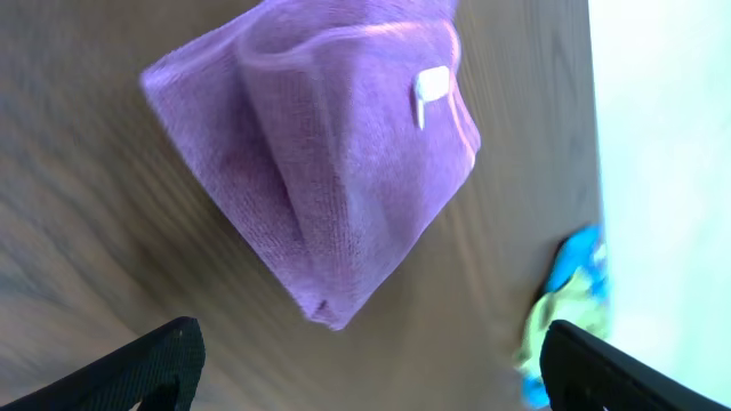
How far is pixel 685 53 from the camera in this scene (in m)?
0.423

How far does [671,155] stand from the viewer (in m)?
0.508

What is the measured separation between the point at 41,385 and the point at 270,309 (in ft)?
0.290

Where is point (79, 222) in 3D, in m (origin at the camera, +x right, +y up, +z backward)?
(-0.101, -0.006, -0.128)

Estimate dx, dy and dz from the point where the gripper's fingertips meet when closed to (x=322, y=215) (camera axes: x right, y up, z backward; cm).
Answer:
(-1.9, 3.0, -7.0)

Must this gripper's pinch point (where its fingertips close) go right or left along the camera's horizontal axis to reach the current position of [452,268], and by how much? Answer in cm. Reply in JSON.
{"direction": "right", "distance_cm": 7.1}

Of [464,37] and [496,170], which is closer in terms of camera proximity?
[464,37]

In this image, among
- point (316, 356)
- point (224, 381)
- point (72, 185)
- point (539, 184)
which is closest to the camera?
point (72, 185)

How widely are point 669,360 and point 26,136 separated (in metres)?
1.045

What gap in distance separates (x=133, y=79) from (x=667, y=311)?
35.25 inches

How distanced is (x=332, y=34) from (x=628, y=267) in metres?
0.735

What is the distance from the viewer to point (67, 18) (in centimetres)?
11.7

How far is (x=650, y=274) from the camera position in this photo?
0.660m

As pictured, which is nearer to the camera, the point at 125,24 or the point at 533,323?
the point at 125,24

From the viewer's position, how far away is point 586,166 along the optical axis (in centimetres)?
51.4

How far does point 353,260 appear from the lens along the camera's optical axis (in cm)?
18.3

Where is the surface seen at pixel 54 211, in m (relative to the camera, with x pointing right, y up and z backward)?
(-0.105, -0.002, -0.123)

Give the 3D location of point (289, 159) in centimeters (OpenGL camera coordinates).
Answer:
(-3.2, 1.9, -14.9)

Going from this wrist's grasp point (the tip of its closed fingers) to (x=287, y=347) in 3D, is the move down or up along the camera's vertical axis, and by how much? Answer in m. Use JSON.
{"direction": "down", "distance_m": 0.043}

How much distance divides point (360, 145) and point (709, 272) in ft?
2.305

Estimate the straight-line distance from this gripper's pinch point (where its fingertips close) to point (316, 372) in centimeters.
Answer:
14.2

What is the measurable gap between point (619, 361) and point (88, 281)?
162mm

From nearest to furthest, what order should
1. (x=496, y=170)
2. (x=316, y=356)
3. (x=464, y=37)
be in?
(x=316, y=356)
(x=464, y=37)
(x=496, y=170)

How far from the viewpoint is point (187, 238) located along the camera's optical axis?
0.154 metres

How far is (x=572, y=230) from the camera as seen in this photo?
0.515 m

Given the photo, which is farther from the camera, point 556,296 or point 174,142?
point 556,296

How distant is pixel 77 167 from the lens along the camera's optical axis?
125 mm
